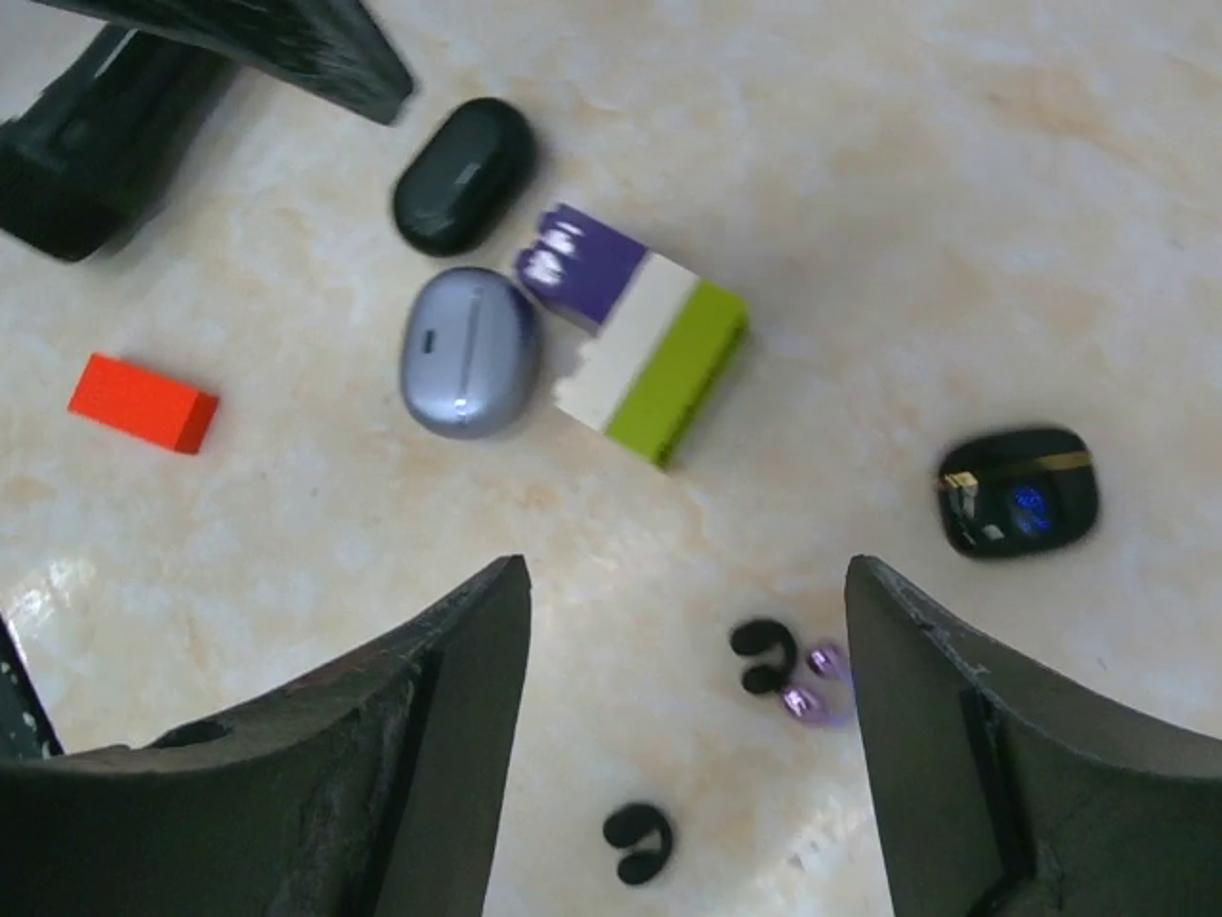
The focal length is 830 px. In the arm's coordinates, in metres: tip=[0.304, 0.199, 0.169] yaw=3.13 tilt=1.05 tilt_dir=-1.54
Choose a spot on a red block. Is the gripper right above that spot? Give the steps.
Red block: pixel (142, 404)
Spot straight below the gripper: (725, 596)
Offset right in the picture ≈ -0.228 m
Offset up in the picture ≈ 0.072 m
Picture right, in the arm's axes = (cos(yaw), sin(yaw)) = (cos(3.13), sin(3.13)) = (-1.000, 0.012)
Picture up, in the arm's axes = (-sin(yaw), cos(yaw)) = (-0.012, -1.000)
Move = offset right * picture right + offset up * picture up = -0.228 * (-1.000, 0.012) + 0.072 * (-0.012, -1.000) = (0.227, -0.075) m
New position = tip + move = (0.304, 0.199) + (0.227, -0.075) = (0.531, 0.124) m
Length of the move = sqrt(0.227^2 + (-0.075)^2) = 0.239 m
Lined up (within 0.02 m)? 0.239 >= 0.02, so no
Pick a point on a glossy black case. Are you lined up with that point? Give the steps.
Glossy black case: pixel (1018, 491)
Spot straight below the gripper: (725, 596)
Offset right in the picture ≈ 0.099 m
Offset up in the picture ≈ 0.034 m
Picture right, in the arm's axes = (cos(yaw), sin(yaw)) = (cos(3.13), sin(3.13)) = (-1.000, 0.012)
Picture up, in the arm's axes = (-sin(yaw), cos(yaw)) = (-0.012, -1.000)
Move = offset right * picture right + offset up * picture up = 0.099 * (-1.000, 0.012) + 0.034 * (-0.012, -1.000) = (-0.099, -0.033) m
New position = tip + move = (0.304, 0.199) + (-0.099, -0.033) = (0.205, 0.166) m
Length of the move = sqrt((-0.099)^2 + (-0.033)^2) = 0.104 m
Lined up (within 0.02 m)? 0.104 >= 0.02, so no
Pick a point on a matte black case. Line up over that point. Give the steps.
Matte black case: pixel (464, 174)
Spot straight below the gripper: (725, 596)
Offset right in the picture ≈ -0.098 m
Offset up in the picture ≈ 0.155 m
Picture right, in the arm's axes = (cos(yaw), sin(yaw)) = (cos(3.13), sin(3.13)) = (-1.000, 0.012)
Picture up, in the arm's axes = (-sin(yaw), cos(yaw)) = (-0.012, -1.000)
Move = offset right * picture right + offset up * picture up = -0.098 * (-1.000, 0.012) + 0.155 * (-0.012, -1.000) = (0.096, -0.156) m
New position = tip + move = (0.304, 0.199) + (0.096, -0.156) = (0.400, 0.043) m
Length of the move = sqrt(0.096^2 + (-0.156)^2) = 0.183 m
Already lined up (within 0.02 m)? 0.183 >= 0.02, so no
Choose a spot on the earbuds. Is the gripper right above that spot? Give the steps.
Earbuds: pixel (764, 654)
Spot straight below the gripper: (725, 596)
Offset right in the picture ≈ 0.014 m
Offset up in the picture ≈ -0.020 m
Picture right, in the arm's axes = (cos(yaw), sin(yaw)) = (cos(3.13), sin(3.13)) = (-1.000, 0.012)
Picture up, in the arm's axes = (-sin(yaw), cos(yaw)) = (-0.012, -1.000)
Move = offset right * picture right + offset up * picture up = 0.014 * (-1.000, 0.012) + (-0.020) * (-0.012, -1.000) = (-0.014, 0.020) m
New position = tip + move = (0.304, 0.199) + (-0.014, 0.020) = (0.290, 0.219) m
Length of the move = sqrt((-0.014)^2 + 0.020^2) = 0.024 m
Lined up (within 0.02 m)? 0.024 >= 0.02, so no
